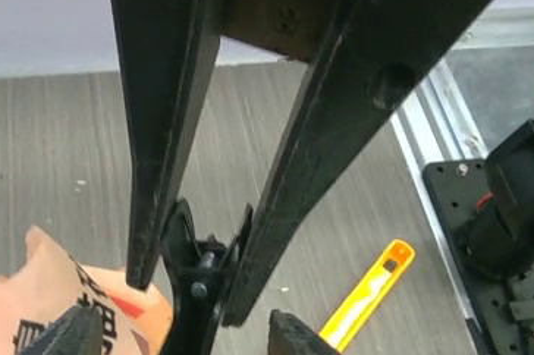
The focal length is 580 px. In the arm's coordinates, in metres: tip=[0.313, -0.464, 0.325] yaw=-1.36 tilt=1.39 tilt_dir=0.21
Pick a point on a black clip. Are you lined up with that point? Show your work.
Black clip: at (200, 264)
Spot straight below the gripper: (183, 323)
Gap right in the image ≈ 0.005 m
Gap up in the image ≈ 0.016 m
Image right, in the arm's axes = (cos(yaw), sin(yaw)) = (cos(-1.36), sin(-1.36)) = (0.209, -0.978)
Image up, in the arm's axes = (-sin(yaw), cos(yaw)) = (0.978, 0.209)
Move = gap right × image right + gap up × image up = 0.005 × (0.209, -0.978) + 0.016 × (0.978, 0.209) = (0.017, -0.002) m
New position = tip + move = (0.313, -0.464) + (0.017, -0.002) = (0.330, -0.466) m
Length of the move = √(0.017² + (-0.002)²) = 0.017 m
Lined up (within 0.02 m)? 0.017 < 0.02, so yes
